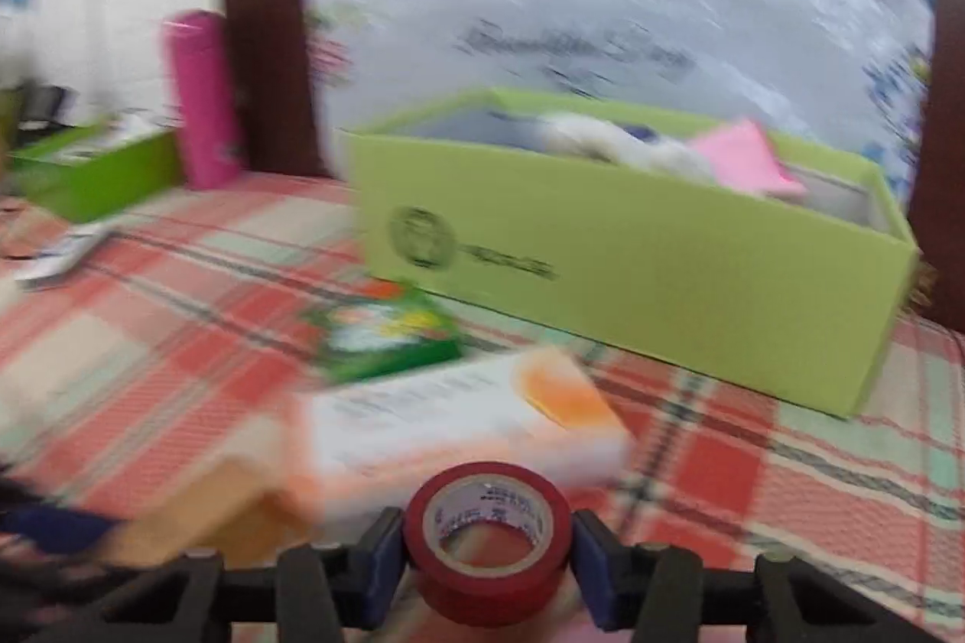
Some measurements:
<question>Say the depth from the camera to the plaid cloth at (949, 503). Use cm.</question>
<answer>around 18.1 cm</answer>
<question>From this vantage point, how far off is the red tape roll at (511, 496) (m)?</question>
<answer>around 0.137 m</answer>
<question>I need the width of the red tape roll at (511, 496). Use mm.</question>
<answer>around 37 mm</answer>
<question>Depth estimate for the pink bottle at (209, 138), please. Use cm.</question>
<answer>around 49.8 cm</answer>
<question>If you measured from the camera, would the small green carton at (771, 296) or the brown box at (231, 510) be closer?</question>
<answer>the brown box</answer>
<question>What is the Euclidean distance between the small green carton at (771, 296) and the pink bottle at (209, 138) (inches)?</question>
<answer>around 21.2 in</answer>
